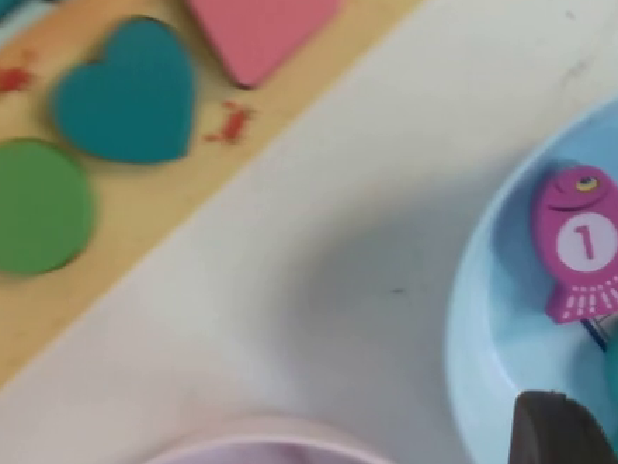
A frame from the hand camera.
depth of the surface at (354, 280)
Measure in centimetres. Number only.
23
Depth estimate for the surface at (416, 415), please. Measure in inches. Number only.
9
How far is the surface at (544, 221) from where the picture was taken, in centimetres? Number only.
21
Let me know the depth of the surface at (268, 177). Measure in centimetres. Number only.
23
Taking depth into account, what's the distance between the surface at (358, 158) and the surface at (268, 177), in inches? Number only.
1
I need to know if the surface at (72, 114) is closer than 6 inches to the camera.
no
